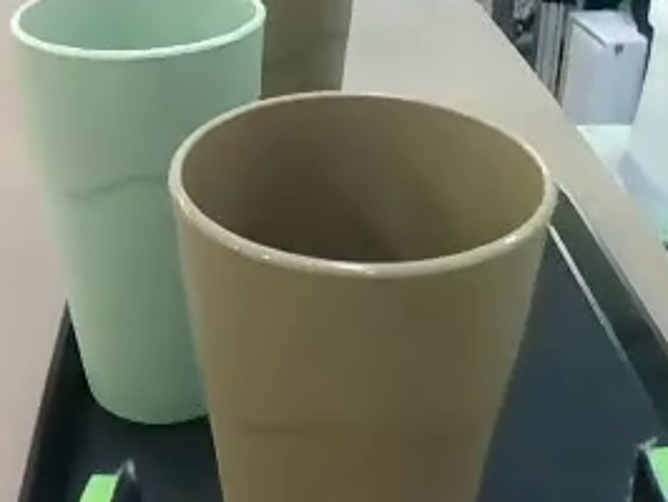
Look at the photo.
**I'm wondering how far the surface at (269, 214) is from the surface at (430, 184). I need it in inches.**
Approximately 1.7 inches.

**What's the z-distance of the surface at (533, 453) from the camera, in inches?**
Approximately 13.7 inches.

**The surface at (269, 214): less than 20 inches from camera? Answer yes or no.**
Yes.

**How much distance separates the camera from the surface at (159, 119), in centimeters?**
Approximately 27.7 centimeters.

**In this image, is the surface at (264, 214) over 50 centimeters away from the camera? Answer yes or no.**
No.

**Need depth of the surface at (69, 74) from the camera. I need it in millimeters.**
Approximately 265 millimeters.

